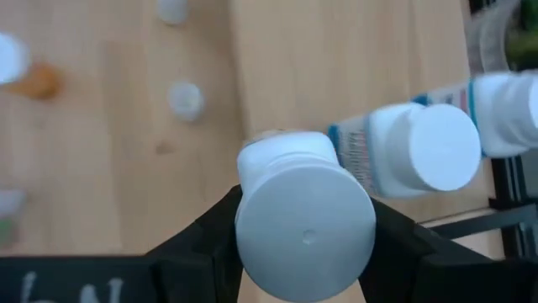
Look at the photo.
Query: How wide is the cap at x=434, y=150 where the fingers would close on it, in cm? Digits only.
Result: 4.2
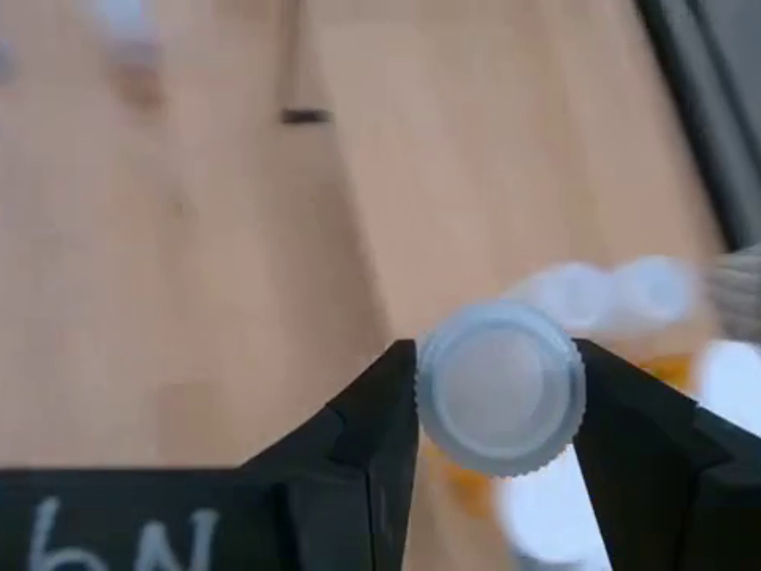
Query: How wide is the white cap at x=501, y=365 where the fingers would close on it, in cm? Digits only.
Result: 3.0
